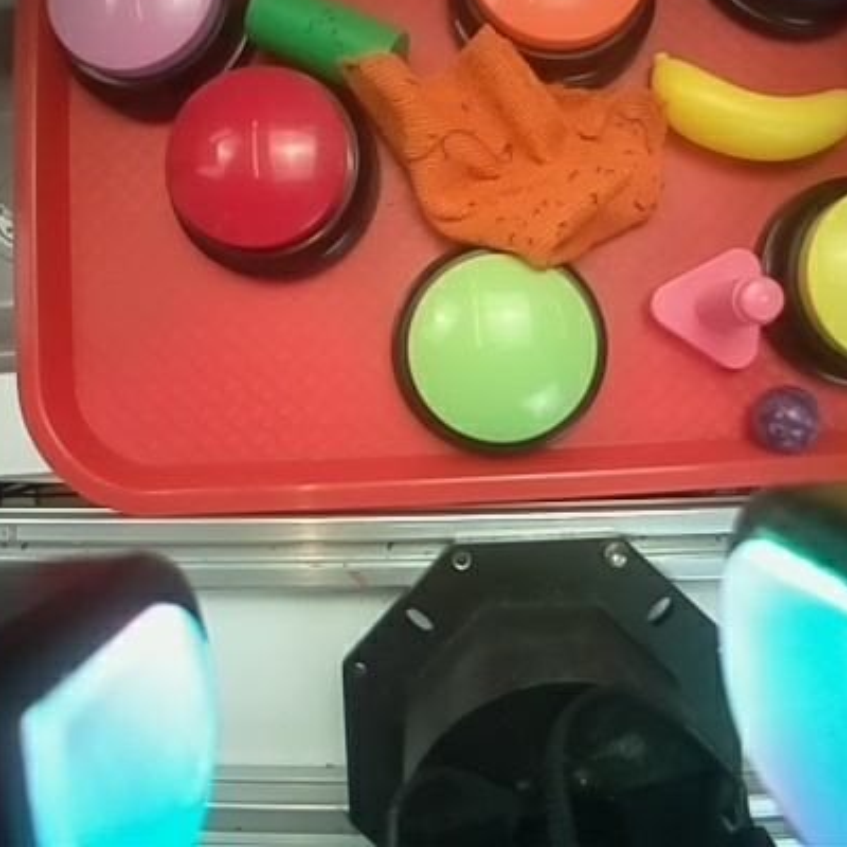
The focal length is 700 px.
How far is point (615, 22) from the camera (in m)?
0.266
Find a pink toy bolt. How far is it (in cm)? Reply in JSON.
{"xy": [723, 305], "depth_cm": 26.5}
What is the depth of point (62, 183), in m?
0.288
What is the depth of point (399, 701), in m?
0.259
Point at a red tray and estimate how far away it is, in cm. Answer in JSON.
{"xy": [259, 445], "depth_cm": 28.7}
